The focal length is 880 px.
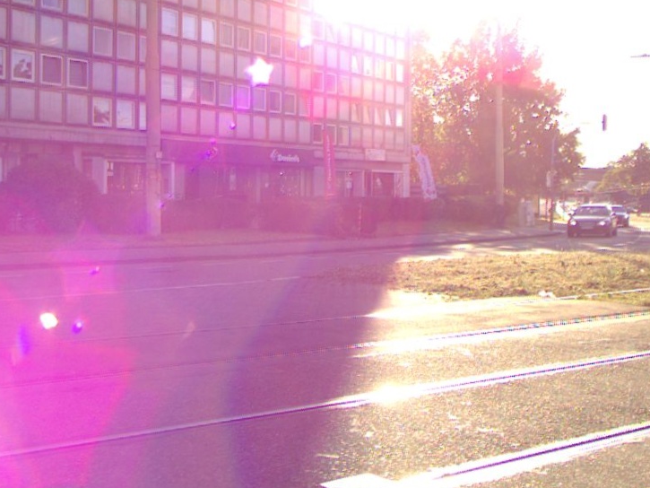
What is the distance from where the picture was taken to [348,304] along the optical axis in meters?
11.3

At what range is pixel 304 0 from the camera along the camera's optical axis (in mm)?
50476

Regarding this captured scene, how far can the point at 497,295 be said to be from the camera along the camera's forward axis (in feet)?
41.4

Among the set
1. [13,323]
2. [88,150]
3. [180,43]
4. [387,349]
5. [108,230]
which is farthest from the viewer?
[180,43]

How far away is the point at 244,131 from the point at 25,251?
27705 mm

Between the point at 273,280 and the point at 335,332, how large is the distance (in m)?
5.92

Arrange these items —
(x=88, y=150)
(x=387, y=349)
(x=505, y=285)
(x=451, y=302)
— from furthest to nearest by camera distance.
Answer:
(x=88, y=150) → (x=505, y=285) → (x=451, y=302) → (x=387, y=349)

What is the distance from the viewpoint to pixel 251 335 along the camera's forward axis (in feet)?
27.5

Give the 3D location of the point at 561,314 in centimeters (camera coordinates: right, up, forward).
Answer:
(270, -77, 1100)

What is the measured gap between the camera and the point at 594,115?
49.2 m

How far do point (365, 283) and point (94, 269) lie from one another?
213 inches

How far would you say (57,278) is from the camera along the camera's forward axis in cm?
1468

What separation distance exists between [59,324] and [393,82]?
52378 millimetres

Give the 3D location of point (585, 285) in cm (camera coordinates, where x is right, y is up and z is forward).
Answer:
(389, -58, 1440)

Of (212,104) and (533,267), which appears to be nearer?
(533,267)

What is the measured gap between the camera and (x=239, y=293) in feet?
41.1

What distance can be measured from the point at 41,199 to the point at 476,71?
55103mm

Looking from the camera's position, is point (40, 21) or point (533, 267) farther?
point (40, 21)

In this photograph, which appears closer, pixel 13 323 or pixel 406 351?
pixel 406 351

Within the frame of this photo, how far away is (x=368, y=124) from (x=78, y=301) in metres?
46.8

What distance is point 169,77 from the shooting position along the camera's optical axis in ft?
139

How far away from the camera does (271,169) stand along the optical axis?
49.7 meters

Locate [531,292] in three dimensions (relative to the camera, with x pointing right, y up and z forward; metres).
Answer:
(2.80, -0.63, 13.04)
